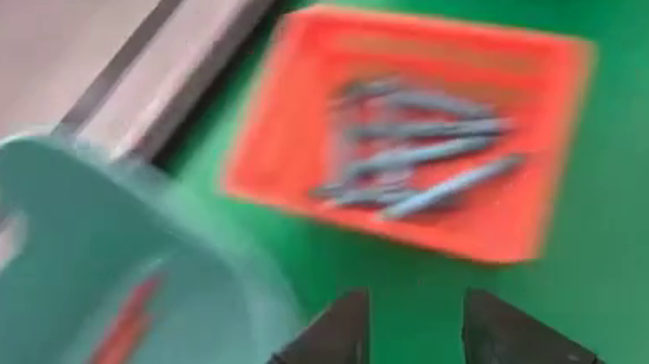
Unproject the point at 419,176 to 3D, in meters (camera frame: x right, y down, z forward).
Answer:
(0.054, -0.003, 0.308)

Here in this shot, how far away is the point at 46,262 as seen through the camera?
0.297 metres

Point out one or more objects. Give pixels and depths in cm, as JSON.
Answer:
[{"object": "red-orange crayon", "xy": [109, 359], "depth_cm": 32.2}]

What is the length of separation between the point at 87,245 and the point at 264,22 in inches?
7.20

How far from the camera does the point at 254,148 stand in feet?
0.963

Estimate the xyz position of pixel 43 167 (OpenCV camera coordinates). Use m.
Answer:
(-0.126, -0.006, 0.259)

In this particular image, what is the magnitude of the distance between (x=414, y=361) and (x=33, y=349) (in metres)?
0.210

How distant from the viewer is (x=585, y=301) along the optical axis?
0.853 feet

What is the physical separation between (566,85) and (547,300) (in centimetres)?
10.6

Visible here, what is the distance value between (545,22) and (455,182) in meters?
0.121

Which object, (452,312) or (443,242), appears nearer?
(443,242)

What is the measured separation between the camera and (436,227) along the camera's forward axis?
293mm

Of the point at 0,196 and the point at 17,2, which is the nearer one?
the point at 0,196

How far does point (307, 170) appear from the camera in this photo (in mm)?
325

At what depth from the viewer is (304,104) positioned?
318 mm

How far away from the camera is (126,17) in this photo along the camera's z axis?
5.665 ft

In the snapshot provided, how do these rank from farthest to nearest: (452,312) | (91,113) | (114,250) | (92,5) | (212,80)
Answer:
(92,5), (91,113), (212,80), (114,250), (452,312)

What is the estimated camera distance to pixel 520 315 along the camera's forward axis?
88 millimetres
